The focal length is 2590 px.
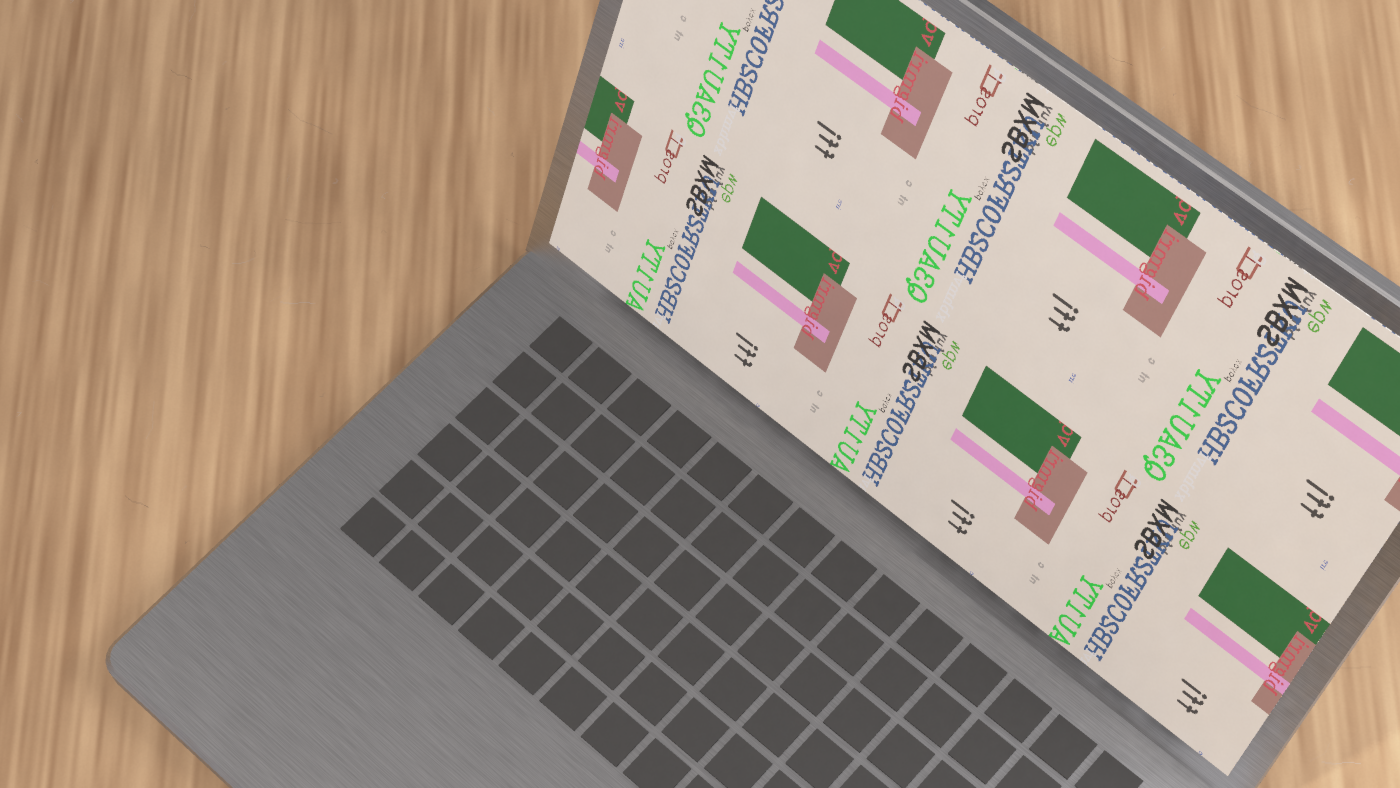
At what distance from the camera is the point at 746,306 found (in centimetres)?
88.8

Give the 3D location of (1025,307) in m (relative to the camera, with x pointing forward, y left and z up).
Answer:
(0.811, -0.102, 0.027)

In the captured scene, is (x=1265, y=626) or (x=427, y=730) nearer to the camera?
(x=1265, y=626)

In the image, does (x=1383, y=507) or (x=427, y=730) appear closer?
(x=1383, y=507)

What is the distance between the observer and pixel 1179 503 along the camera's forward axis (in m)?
0.806

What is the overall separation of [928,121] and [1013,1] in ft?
0.719

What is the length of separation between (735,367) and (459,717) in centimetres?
15.4

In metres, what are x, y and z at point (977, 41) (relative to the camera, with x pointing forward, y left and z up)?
(0.779, -0.083, 0.106)

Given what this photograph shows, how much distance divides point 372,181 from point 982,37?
0.945ft

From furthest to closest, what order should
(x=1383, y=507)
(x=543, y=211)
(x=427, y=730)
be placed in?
(x=543, y=211) → (x=427, y=730) → (x=1383, y=507)

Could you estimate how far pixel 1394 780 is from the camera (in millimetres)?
861

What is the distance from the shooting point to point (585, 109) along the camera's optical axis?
897 millimetres

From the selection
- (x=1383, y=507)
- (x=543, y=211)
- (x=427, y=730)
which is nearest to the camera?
(x=1383, y=507)

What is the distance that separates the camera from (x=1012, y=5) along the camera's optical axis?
100.5 cm

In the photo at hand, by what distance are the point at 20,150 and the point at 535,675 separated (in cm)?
29.9

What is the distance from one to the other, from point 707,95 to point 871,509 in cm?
15.4

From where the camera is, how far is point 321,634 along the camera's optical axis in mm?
880

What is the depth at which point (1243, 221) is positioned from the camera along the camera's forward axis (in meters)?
0.747

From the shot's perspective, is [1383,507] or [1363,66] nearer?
[1383,507]

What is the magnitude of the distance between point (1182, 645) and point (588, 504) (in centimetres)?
20.9

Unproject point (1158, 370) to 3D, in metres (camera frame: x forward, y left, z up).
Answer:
(0.789, -0.140, 0.007)

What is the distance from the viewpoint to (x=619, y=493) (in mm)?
901

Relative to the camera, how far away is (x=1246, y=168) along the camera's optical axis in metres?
0.969
